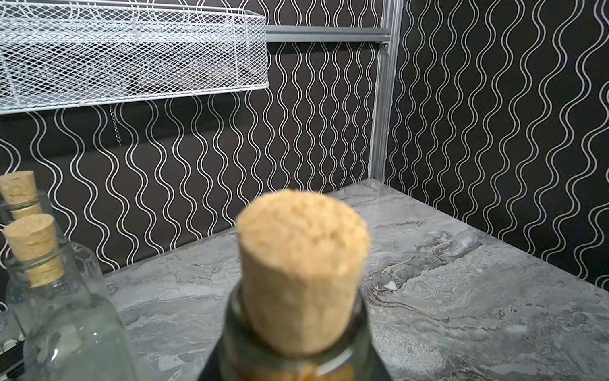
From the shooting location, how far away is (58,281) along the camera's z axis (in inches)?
6.83

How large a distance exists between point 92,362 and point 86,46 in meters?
0.322

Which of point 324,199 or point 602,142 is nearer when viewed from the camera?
point 324,199

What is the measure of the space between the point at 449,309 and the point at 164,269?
1.610ft

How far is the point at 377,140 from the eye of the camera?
870 millimetres

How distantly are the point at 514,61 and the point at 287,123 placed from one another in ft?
1.609

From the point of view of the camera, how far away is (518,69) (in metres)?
0.531

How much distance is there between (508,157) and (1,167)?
92.8 cm

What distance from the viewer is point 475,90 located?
607mm

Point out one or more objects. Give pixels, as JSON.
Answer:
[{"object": "cork", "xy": [301, 266]}]

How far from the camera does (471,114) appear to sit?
631 millimetres

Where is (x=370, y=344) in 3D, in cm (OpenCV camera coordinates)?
(1.6, 3.4, 6.9)

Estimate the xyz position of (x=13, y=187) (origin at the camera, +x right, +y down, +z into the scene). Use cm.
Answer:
(-23.0, -0.3, 21.0)

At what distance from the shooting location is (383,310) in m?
0.441

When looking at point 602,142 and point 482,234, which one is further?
point 482,234

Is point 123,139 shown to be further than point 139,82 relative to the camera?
Yes

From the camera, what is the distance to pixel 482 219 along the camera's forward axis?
0.680 metres

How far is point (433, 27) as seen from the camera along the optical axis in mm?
643
